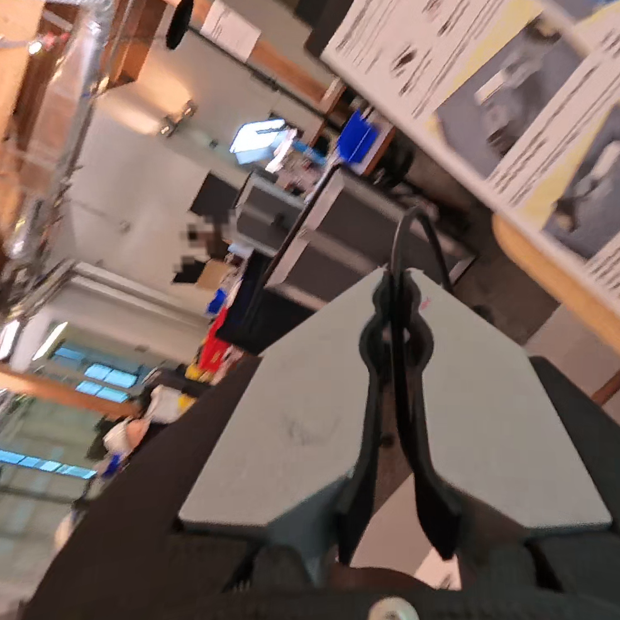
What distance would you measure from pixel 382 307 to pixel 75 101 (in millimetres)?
5692

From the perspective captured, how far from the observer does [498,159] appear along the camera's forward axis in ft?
1.22

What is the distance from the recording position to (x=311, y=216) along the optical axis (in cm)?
74.1

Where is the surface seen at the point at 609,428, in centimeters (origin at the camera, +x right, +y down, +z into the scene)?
(5.3, 2.1, 7.0)

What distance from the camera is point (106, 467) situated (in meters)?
5.00

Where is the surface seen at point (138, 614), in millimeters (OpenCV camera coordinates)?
(-20, 37, 59)

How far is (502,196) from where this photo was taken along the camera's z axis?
1.242ft

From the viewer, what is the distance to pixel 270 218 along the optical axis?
1.77 meters

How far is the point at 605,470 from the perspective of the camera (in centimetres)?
6.3

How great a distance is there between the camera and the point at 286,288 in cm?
81.2

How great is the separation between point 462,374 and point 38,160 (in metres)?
6.00

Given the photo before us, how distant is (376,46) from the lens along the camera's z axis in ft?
1.36

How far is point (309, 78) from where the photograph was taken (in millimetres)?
4536

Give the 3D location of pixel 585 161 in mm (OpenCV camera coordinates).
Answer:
(231, -126, 338)
